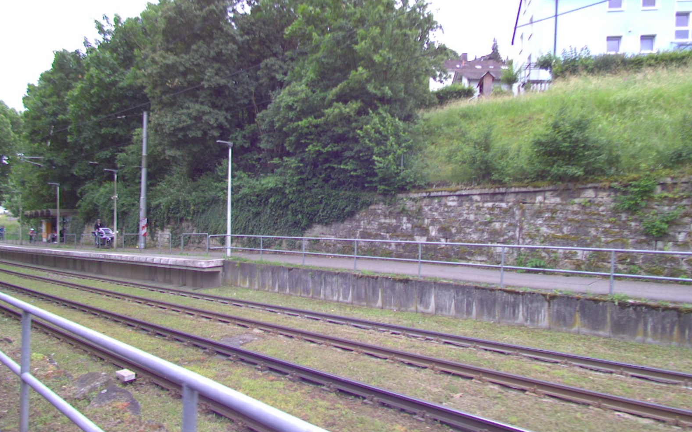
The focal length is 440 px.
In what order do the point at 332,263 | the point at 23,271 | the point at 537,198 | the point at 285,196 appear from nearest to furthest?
the point at 537,198 → the point at 332,263 → the point at 285,196 → the point at 23,271

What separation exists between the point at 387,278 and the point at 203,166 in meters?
17.1

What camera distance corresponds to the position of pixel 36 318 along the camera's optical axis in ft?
37.9

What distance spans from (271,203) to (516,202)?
9795mm

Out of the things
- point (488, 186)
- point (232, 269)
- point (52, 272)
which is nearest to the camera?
point (488, 186)

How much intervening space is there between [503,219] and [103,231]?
2368 centimetres

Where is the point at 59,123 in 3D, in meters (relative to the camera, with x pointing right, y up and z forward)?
(-18.07, 5.66, 26.97)

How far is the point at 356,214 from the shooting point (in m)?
15.6

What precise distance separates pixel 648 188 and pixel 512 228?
3165 mm

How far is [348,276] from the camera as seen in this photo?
11814 millimetres

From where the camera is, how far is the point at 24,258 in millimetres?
31168

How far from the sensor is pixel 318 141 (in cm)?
1610

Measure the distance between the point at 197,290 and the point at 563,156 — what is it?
12.8 metres

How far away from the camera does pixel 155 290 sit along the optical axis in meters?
15.7

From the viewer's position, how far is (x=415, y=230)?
13.8m

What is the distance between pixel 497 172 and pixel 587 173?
7.33 ft

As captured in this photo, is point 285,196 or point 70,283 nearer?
point 285,196

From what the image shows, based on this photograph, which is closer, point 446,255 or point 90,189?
point 446,255

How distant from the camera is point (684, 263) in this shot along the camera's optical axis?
9607 mm

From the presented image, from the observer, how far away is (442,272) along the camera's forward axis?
37.1 feet

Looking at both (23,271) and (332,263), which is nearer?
(332,263)

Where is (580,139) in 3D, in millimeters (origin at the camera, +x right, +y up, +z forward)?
(5829, 1858, 11019)

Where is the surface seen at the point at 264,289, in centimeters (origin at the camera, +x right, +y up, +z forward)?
(-266, -233, 1410)
